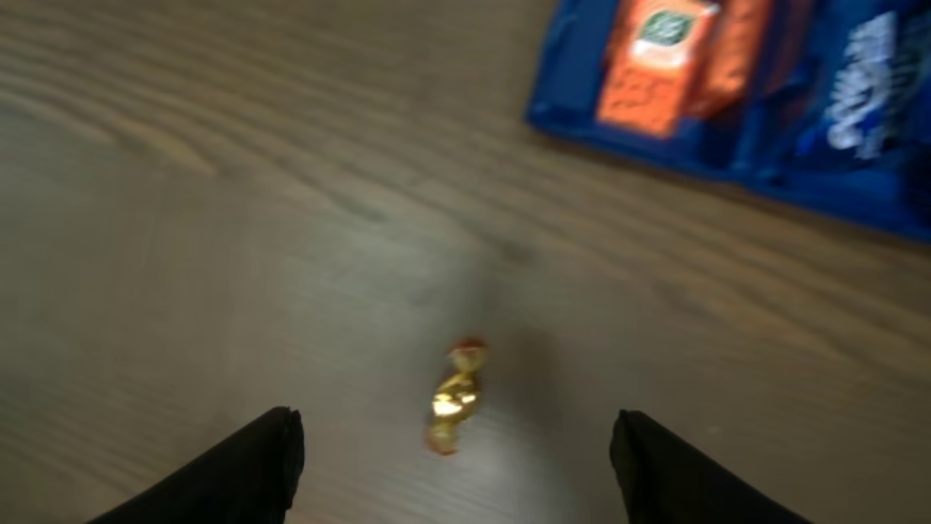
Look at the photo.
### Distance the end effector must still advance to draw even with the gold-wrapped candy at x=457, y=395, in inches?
Approx. 4.0 inches.

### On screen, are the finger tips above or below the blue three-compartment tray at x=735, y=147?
Below.

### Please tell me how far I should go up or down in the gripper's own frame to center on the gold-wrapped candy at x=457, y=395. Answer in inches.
3.6 inches down.

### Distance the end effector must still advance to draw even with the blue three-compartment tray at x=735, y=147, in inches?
Approx. 5.3 inches.

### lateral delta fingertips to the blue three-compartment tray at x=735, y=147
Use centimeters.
11.5 centimeters to the right.

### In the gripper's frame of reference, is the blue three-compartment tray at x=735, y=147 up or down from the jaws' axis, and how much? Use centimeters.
2.2 centimeters up.

